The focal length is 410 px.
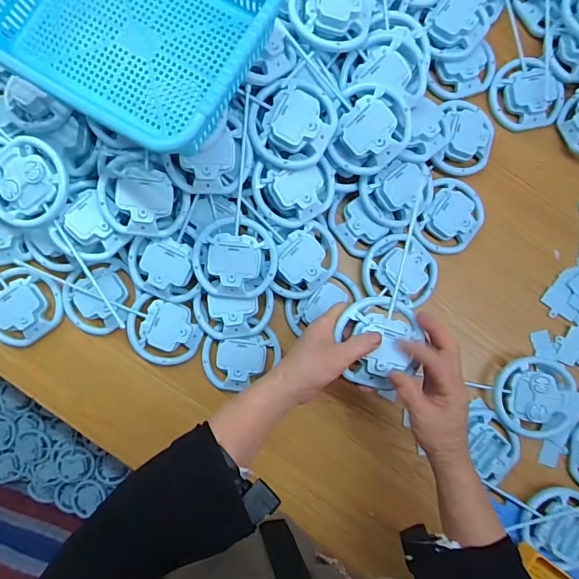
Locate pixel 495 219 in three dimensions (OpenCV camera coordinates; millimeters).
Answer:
(306, -103, 611)

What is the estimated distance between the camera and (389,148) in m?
0.496

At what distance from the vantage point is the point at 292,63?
49.0 centimetres

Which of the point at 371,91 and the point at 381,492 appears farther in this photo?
the point at 381,492

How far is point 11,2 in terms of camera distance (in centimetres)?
43.8

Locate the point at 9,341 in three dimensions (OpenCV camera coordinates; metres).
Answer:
(-0.379, 0.071, 0.557)

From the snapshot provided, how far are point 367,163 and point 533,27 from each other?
34.5cm

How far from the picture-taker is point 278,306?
0.574 metres

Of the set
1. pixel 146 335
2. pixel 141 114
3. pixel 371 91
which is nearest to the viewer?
pixel 141 114

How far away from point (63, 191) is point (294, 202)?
0.276 m

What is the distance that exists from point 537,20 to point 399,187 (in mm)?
339

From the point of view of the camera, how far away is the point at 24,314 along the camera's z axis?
0.542m

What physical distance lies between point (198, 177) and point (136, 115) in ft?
0.295

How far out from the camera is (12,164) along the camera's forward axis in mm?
487

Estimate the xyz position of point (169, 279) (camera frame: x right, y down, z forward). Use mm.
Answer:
(-153, -13, 524)

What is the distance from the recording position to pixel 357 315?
45.5 cm

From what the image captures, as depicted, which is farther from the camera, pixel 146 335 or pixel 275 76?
pixel 146 335

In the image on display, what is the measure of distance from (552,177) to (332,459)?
522mm

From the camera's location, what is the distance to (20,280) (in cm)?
55.3

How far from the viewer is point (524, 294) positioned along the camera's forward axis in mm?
602

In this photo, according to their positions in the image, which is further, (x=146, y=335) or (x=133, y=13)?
(x=146, y=335)

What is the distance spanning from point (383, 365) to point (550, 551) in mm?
381

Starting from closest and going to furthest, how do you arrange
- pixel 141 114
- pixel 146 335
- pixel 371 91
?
pixel 141 114 → pixel 371 91 → pixel 146 335
